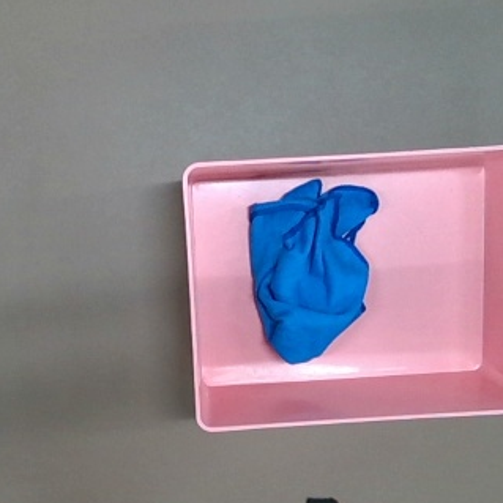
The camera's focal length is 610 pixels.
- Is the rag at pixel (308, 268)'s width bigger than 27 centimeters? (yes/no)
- no
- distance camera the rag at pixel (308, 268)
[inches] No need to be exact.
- 24 inches
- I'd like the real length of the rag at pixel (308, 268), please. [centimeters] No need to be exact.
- 18 centimeters
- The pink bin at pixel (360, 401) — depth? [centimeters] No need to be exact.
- 60 centimeters
